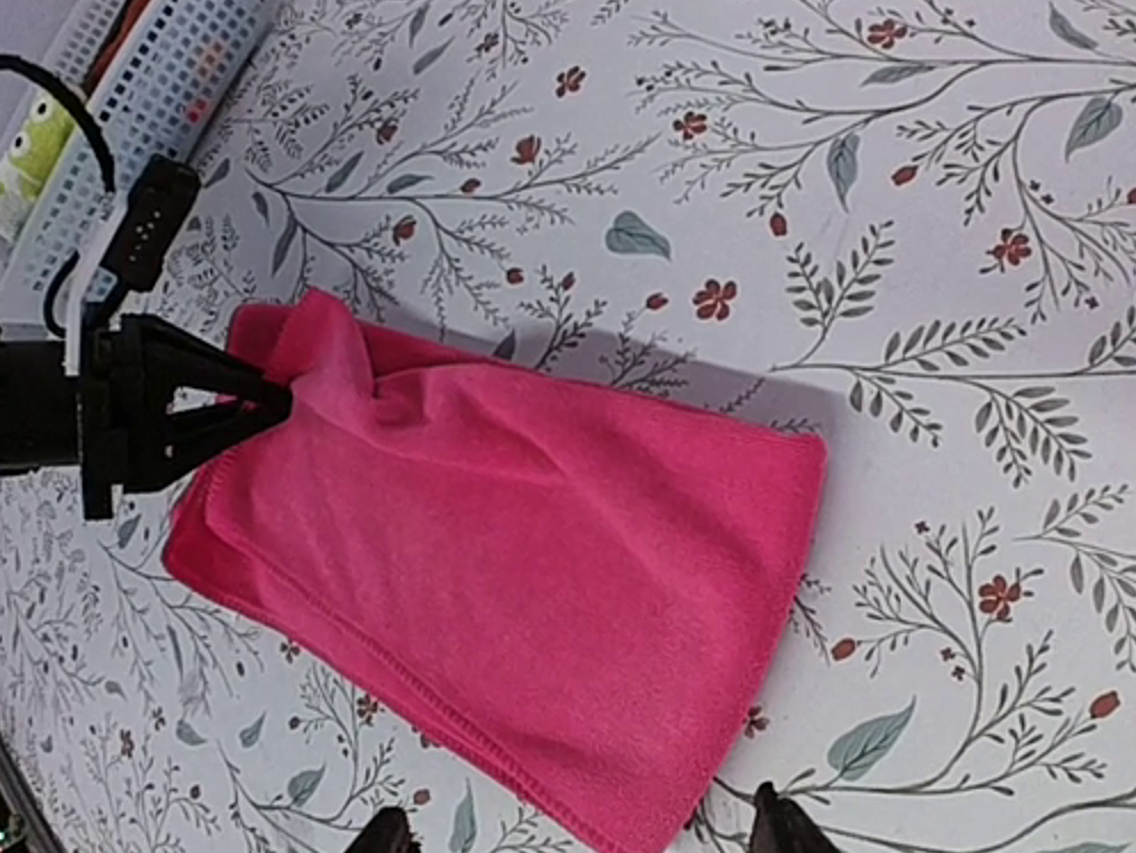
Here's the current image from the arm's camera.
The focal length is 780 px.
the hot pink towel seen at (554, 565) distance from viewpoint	26.8 centimetres
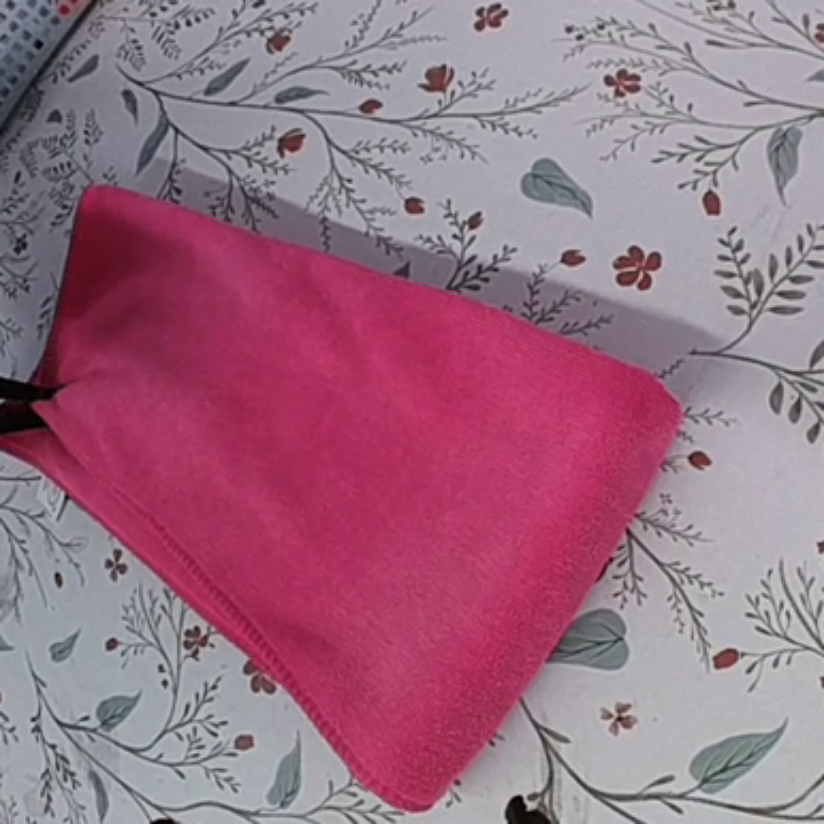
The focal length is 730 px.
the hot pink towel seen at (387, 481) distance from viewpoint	24.1 centimetres
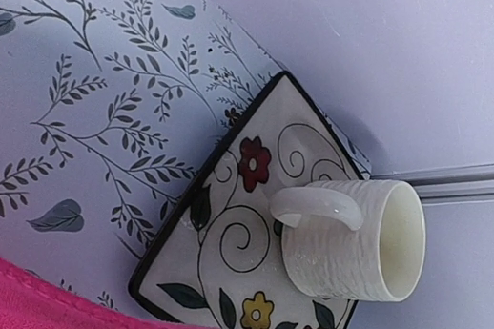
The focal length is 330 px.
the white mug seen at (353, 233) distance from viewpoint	20.9 centimetres
